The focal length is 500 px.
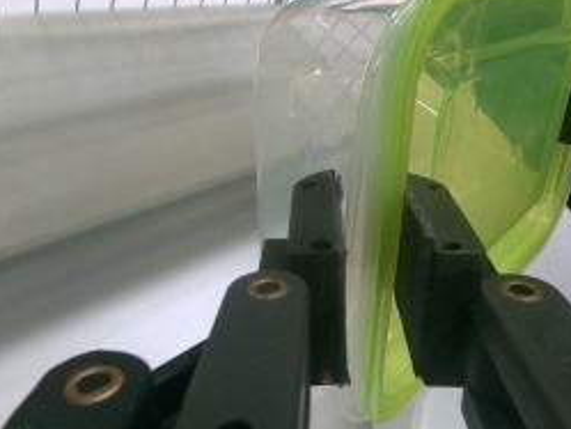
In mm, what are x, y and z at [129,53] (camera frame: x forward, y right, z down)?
(361, -108, -112)

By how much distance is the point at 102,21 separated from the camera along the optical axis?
36.7 centimetres

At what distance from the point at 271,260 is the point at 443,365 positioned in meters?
0.037

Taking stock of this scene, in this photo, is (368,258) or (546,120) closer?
(368,258)

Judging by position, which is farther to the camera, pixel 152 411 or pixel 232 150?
pixel 232 150

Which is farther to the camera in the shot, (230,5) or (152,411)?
(230,5)

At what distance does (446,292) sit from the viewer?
0.269ft

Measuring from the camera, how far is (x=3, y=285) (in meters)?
0.254

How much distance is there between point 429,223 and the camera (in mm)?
89

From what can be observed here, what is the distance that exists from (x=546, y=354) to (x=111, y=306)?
245mm

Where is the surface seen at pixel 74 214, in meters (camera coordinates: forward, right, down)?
(0.277, -0.112, 0.000)

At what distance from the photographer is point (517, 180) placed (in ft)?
0.655

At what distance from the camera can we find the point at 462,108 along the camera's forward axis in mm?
175

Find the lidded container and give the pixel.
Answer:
[443, 159]

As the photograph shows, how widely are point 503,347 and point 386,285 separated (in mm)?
36

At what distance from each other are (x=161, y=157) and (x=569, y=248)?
40.6cm

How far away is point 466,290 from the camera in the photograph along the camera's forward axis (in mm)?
82

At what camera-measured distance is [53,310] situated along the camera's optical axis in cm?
25.7
